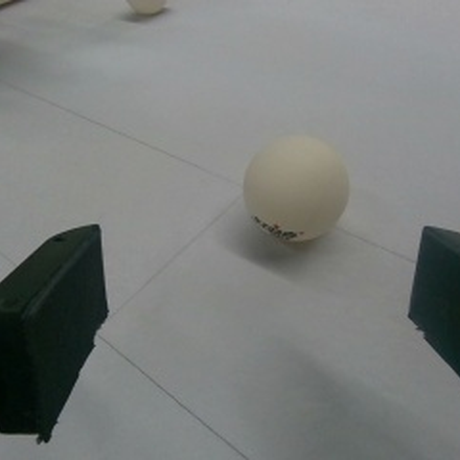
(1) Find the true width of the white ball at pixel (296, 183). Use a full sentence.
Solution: A gripper closing on the white ball at pixel (296, 183) needs an opening of about 37 millimetres.
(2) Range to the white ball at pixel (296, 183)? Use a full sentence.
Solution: The z-distance from the camera to the white ball at pixel (296, 183) is 144 millimetres.
